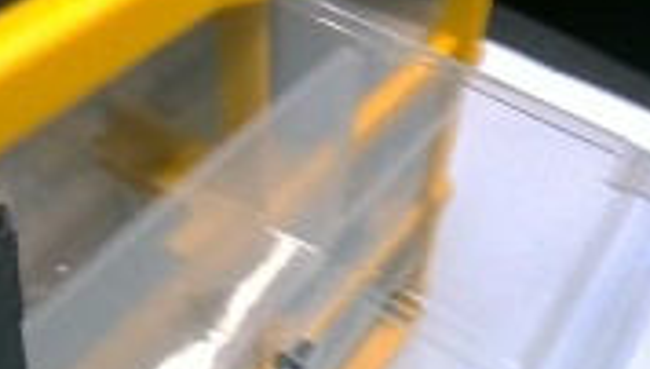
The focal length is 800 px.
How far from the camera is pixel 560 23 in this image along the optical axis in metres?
1.57

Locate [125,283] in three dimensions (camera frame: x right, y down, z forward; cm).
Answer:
(-3.6, 1.8, 14.3)

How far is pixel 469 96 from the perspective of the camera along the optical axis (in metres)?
0.18

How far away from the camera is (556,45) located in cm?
158.1

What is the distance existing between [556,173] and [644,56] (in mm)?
1440

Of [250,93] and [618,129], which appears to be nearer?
[250,93]

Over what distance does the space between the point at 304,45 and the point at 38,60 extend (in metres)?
0.07

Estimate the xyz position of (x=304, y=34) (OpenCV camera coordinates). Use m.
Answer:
(-0.005, -0.036, 0.191)

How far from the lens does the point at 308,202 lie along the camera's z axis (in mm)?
199

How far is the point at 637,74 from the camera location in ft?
4.93

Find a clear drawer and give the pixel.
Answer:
(337,323)

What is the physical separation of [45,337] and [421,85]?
0.10 meters

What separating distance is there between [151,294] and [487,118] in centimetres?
8.2

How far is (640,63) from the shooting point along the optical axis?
4.927ft

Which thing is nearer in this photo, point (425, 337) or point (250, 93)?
point (250, 93)

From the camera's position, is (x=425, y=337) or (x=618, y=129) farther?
(x=618, y=129)

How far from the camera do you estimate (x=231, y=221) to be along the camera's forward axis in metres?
0.17

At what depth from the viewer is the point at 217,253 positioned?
0.17 m
